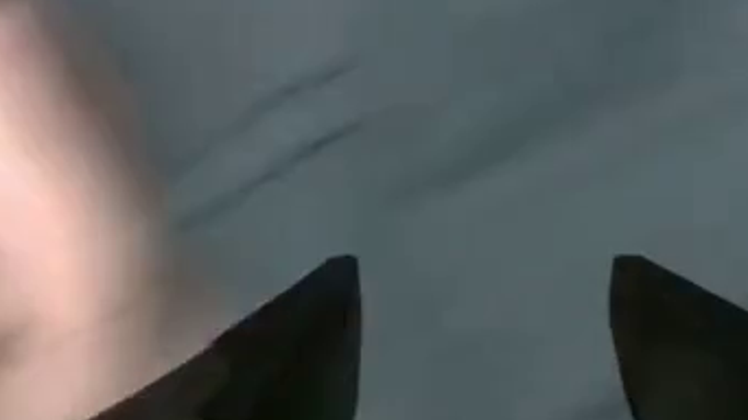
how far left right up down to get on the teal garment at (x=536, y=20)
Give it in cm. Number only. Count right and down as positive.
2.1, -2.7

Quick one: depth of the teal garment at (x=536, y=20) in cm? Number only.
19.3

